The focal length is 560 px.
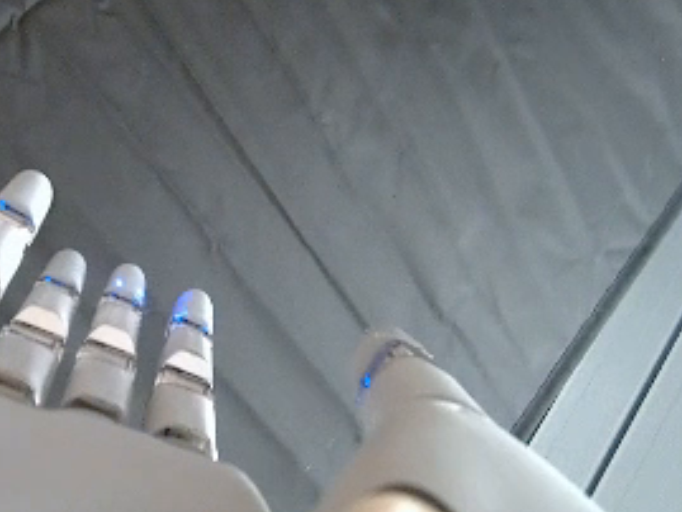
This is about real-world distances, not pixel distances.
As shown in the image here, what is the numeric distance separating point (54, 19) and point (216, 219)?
24.7 centimetres

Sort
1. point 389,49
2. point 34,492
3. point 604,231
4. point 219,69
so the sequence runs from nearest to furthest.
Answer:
point 34,492, point 219,69, point 389,49, point 604,231

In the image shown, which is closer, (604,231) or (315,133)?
(315,133)

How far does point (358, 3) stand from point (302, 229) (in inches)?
10.30

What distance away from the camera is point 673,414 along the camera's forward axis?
0.951m

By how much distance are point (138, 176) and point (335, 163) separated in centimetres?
24.4

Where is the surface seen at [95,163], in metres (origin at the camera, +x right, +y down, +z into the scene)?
(-0.235, -0.086, 0.509)

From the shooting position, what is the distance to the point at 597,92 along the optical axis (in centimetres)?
98.8

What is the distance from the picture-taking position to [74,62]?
49.8cm

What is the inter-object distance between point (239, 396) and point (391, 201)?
290 millimetres

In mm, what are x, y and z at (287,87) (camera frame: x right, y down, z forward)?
(-63, -175, 653)

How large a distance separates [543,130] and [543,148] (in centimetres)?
2.3

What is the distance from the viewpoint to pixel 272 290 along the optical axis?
0.634 metres

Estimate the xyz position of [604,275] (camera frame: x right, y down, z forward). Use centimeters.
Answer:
(34.7, 2.7, 98.5)

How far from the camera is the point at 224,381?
0.594 metres

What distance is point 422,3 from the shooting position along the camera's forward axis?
78.3 centimetres

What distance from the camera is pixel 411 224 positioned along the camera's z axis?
0.761 meters

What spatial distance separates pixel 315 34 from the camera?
67.9 cm

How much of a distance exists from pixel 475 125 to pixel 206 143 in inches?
15.25

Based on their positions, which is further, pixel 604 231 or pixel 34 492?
pixel 604 231

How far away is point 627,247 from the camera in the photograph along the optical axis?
102.1 centimetres

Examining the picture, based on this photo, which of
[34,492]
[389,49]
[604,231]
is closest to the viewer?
[34,492]
